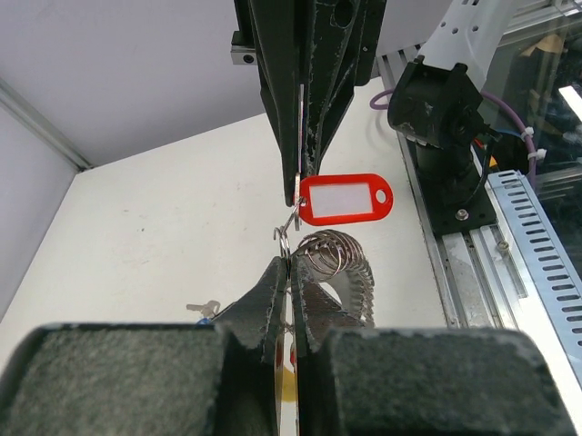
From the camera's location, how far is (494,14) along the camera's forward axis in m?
0.335

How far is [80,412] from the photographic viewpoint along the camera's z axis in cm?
3.0

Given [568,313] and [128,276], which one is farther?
[128,276]

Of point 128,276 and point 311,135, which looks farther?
point 128,276

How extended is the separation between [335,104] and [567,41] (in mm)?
552

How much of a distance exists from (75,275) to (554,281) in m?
0.681

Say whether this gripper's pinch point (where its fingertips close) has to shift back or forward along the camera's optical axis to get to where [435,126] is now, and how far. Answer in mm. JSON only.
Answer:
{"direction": "forward", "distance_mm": 201}

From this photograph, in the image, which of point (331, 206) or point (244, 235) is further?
point (244, 235)

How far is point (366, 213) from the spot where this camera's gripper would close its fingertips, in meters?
0.041

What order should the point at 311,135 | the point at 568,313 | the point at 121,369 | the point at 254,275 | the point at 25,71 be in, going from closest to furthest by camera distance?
1. the point at 121,369
2. the point at 311,135
3. the point at 568,313
4. the point at 254,275
5. the point at 25,71

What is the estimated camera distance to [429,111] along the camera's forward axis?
34.8 cm

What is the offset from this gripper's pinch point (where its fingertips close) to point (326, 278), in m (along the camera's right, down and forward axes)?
(0.020, 0.014, 0.052)

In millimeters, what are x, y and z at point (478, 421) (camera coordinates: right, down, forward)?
(16, 17, 29)

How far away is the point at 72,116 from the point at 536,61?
2.870 feet

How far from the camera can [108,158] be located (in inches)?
33.90

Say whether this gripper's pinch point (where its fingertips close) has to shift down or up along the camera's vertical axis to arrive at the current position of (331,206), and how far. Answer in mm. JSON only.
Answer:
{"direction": "up", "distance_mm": 25}

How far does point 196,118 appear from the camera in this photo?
30.07 inches

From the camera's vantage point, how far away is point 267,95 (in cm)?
19.1

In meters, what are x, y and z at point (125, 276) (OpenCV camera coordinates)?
(-0.263, 0.087, 0.561)

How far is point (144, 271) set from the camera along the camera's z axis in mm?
552

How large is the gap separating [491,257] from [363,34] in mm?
305

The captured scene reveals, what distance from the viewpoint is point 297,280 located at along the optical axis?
0.113m

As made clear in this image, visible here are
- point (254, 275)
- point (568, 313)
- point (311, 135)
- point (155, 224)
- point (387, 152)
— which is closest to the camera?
point (311, 135)

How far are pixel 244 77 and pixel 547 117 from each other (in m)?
0.504

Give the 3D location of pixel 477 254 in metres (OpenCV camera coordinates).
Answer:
(0.205, 0.036, 0.389)

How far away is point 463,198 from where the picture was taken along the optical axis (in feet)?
1.378

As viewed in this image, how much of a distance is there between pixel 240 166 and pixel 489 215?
0.389 m
